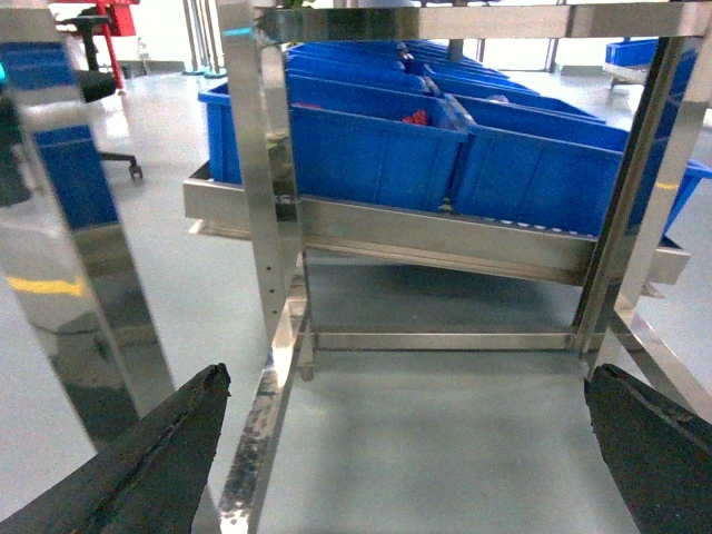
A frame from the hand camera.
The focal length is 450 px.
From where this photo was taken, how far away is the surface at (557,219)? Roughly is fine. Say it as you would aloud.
Eighty-nine centimetres

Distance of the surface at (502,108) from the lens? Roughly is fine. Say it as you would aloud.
One hundred eight centimetres

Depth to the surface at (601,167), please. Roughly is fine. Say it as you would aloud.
Eighty-three centimetres

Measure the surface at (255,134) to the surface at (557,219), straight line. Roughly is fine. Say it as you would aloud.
Sixty centimetres

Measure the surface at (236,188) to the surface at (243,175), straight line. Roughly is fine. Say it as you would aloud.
Nine centimetres

